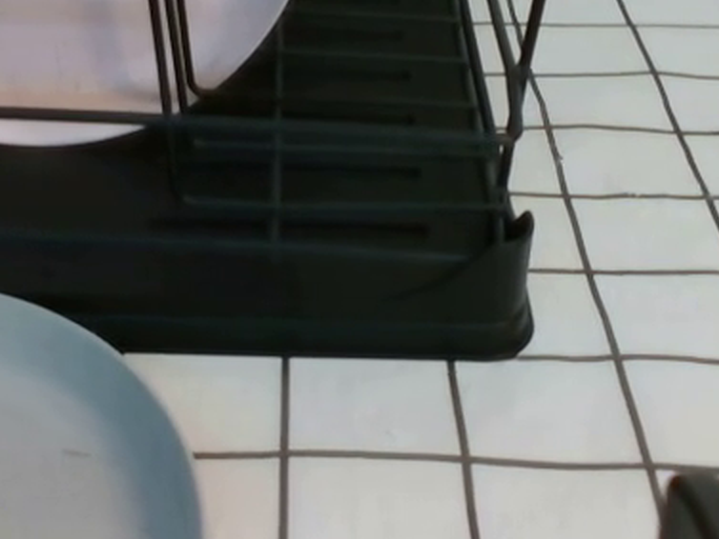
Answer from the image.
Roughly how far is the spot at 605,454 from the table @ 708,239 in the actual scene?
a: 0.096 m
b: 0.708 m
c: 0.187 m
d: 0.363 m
a
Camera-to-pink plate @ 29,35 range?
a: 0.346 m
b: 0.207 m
a
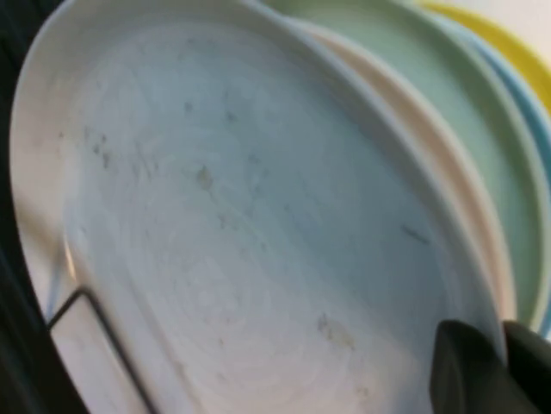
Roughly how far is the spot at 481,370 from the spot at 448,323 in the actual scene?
0.020 m
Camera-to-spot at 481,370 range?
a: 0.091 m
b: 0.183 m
a
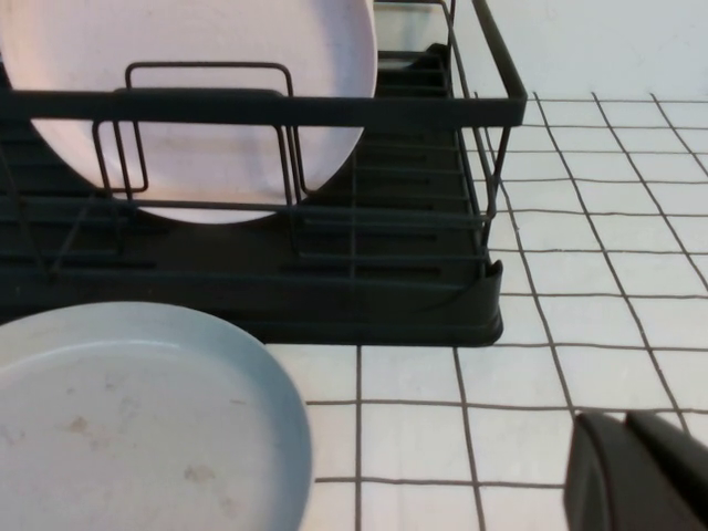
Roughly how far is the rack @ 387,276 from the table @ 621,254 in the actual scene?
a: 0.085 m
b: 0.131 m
b
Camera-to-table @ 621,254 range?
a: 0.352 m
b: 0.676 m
a
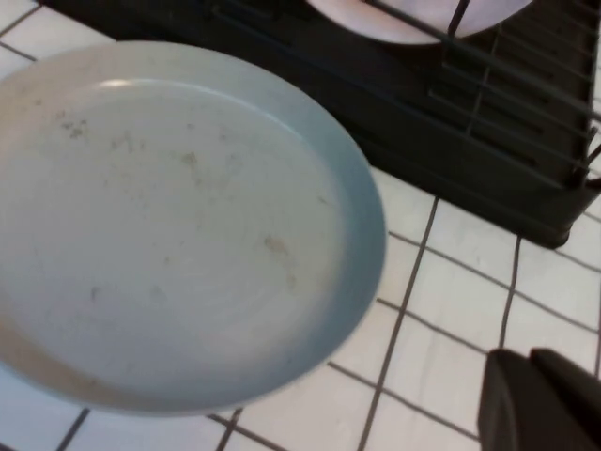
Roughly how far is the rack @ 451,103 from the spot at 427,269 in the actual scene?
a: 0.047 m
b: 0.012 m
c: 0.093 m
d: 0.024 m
c
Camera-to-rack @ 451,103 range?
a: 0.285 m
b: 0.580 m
a
